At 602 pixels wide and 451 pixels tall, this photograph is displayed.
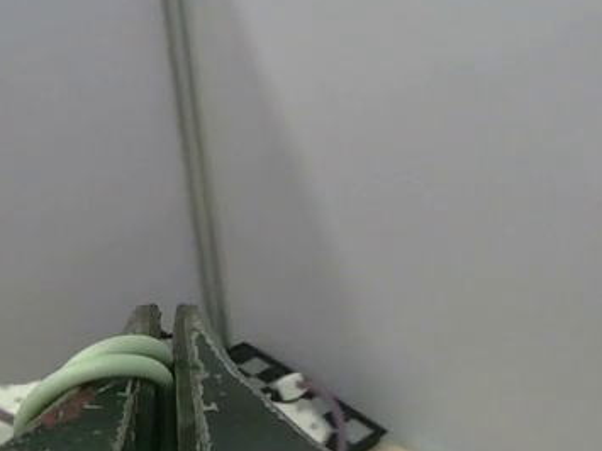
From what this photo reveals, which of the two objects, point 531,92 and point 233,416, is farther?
point 531,92

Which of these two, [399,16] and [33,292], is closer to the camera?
[399,16]

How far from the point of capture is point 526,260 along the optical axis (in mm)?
832

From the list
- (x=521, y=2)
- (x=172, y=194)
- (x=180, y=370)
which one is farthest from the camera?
(x=172, y=194)

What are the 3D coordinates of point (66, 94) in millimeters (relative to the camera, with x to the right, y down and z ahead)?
(-315, -177, 951)

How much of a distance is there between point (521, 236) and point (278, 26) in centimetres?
39.2

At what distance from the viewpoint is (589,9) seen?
2.283 ft

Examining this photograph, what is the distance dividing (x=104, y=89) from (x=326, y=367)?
52.3 centimetres

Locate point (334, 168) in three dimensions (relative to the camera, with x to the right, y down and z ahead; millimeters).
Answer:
(40, -74, 969)

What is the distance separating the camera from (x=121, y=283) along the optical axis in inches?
43.13

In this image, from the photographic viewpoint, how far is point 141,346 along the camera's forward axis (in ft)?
0.369

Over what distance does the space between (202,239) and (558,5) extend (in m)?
0.661

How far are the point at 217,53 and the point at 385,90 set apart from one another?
0.287m

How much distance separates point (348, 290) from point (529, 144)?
0.348 meters

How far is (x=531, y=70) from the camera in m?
0.749

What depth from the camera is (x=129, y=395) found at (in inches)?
3.71

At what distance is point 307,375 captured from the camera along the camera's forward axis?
1.158 meters

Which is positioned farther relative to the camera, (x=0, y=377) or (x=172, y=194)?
(x=172, y=194)

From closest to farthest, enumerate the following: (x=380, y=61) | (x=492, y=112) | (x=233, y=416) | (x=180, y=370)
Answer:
(x=233, y=416) < (x=180, y=370) < (x=492, y=112) < (x=380, y=61)

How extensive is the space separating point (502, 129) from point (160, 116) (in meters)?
0.508

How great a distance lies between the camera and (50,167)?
3.145 feet

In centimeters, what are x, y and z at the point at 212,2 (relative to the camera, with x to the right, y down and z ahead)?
(-12.5, -31.1, 101.2)

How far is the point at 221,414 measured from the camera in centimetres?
8.9
